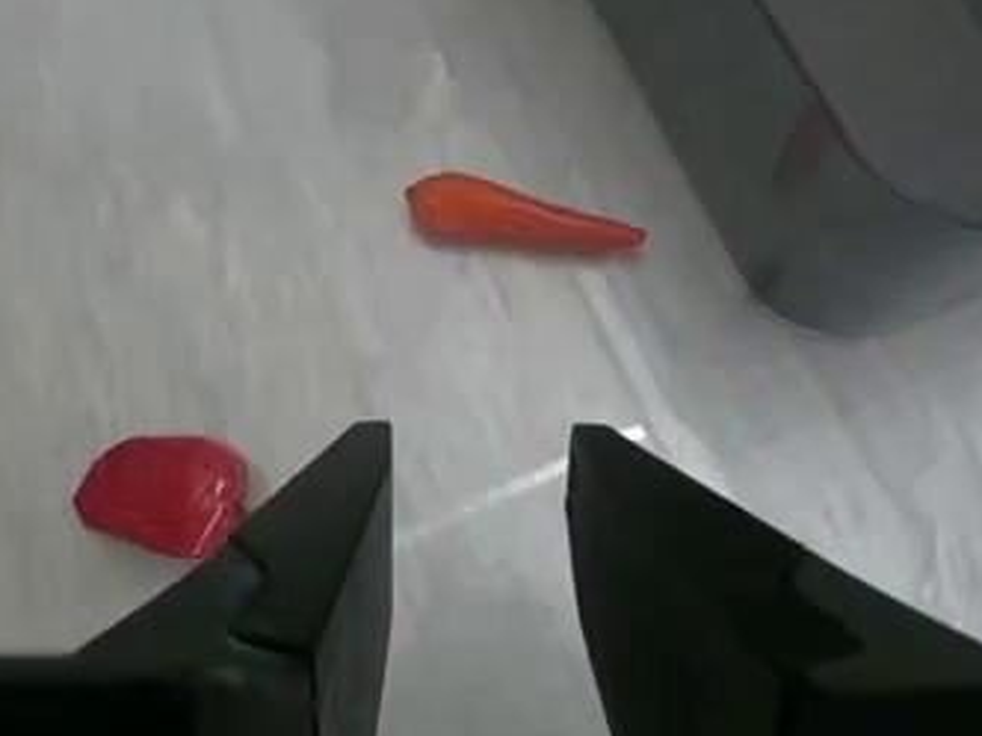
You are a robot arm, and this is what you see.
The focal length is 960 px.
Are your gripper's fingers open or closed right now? They're open
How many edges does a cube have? A cube has 12 edges.
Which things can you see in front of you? A carrot-shaped orange object, a glossy red object, a grey container and my two dark gripper fingers.
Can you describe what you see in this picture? My dark gripper is above a pale, slightly wrinkled surface with an orange carrot-shaped object, a shiny red object and part of a grey container on it.
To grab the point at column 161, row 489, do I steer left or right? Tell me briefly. Left, as far as I can tell.
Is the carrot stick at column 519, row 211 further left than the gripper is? No.
